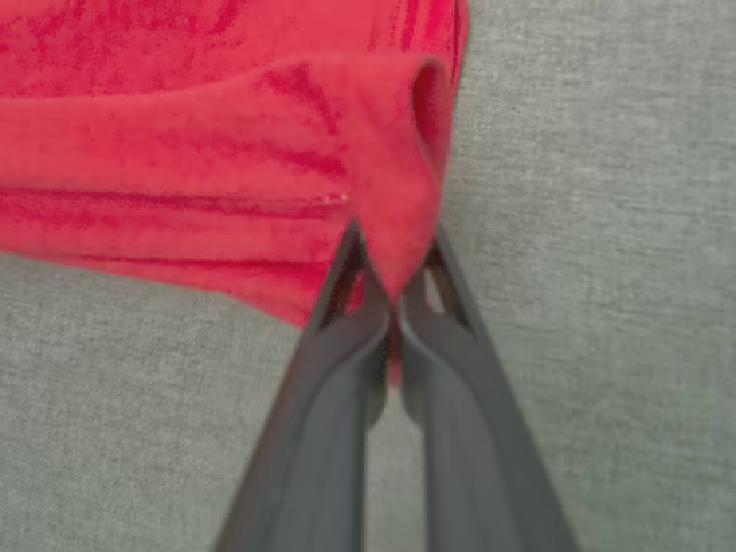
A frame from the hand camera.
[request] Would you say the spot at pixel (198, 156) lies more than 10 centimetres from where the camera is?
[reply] Yes
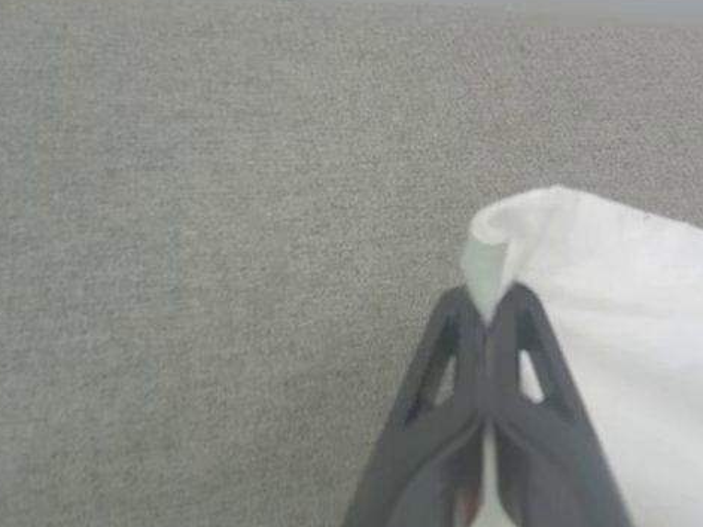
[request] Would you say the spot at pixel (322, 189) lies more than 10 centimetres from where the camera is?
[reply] Yes
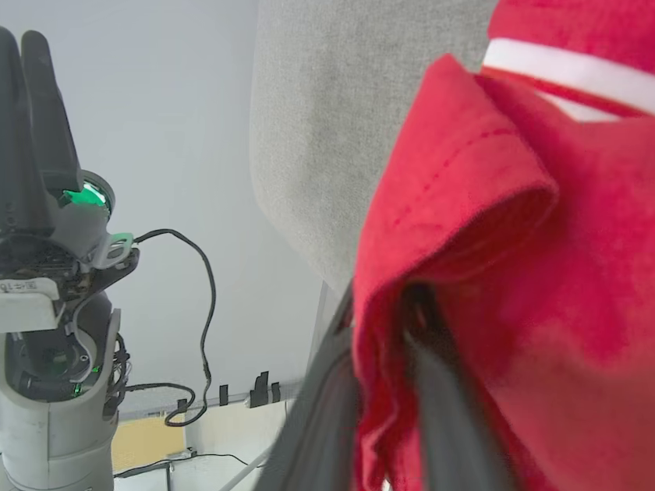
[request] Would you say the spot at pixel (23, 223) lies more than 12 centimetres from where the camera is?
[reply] Yes
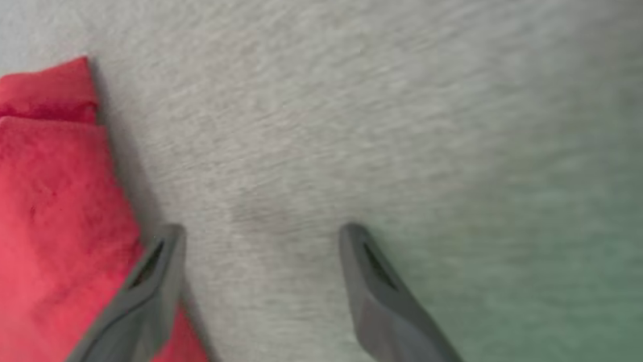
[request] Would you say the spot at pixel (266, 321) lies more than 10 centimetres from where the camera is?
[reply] Yes
